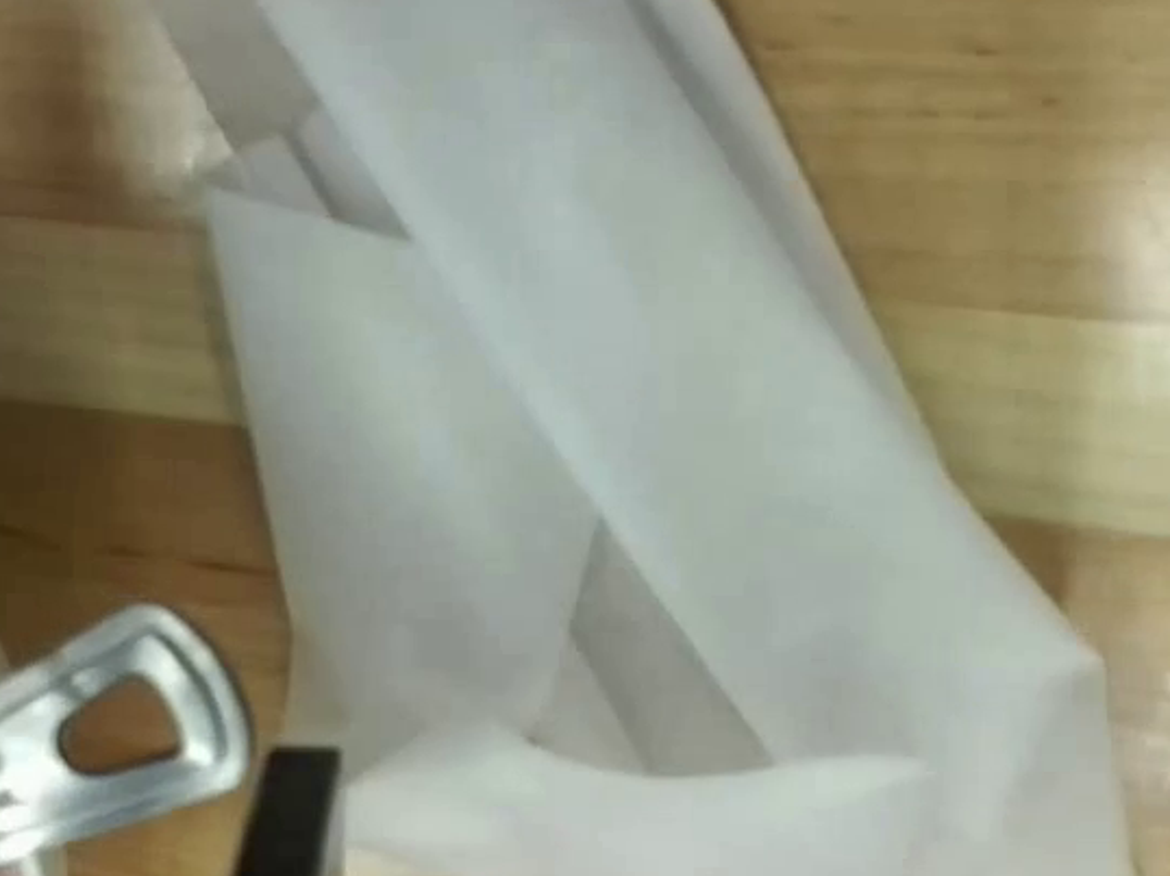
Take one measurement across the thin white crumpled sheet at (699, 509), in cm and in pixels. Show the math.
Real size ≈ 9.2 cm
Edges: (294, 612), (933, 450)
Size in pixels = √((933 − 294)² + (612 − 450)²) = 659 px
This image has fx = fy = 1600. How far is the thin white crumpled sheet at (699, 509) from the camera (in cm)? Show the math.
Distance = focal length × real size ÷ size in pixels = 1600 × 9.2 ÷ 659 = 22.3 cm
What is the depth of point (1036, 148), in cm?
19.5
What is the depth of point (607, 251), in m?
0.201
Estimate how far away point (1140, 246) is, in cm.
19.6
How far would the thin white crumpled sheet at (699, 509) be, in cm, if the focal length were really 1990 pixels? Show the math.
Distance = focal length × real size ÷ size in pixels = 1990 × 9.2 ÷ 659 = 27.8 cm
